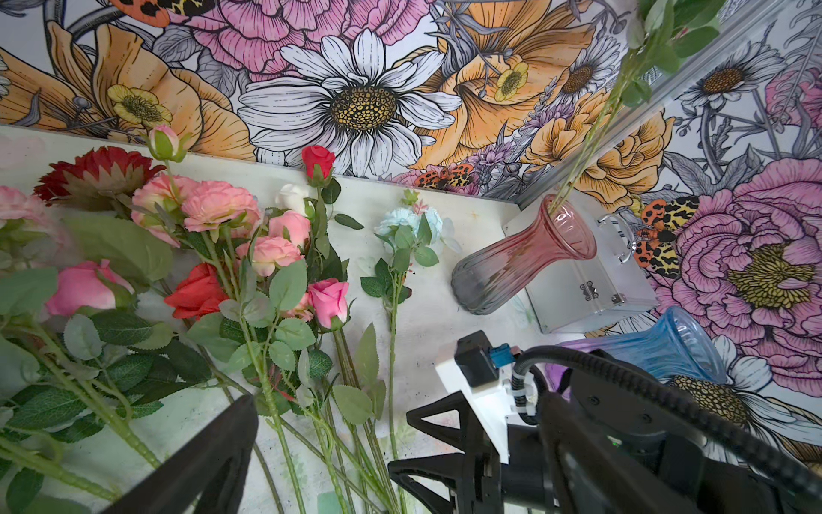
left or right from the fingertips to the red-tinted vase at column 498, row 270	right
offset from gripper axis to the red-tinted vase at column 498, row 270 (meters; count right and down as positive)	(0.153, 0.148)
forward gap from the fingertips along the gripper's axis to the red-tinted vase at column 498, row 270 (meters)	0.333
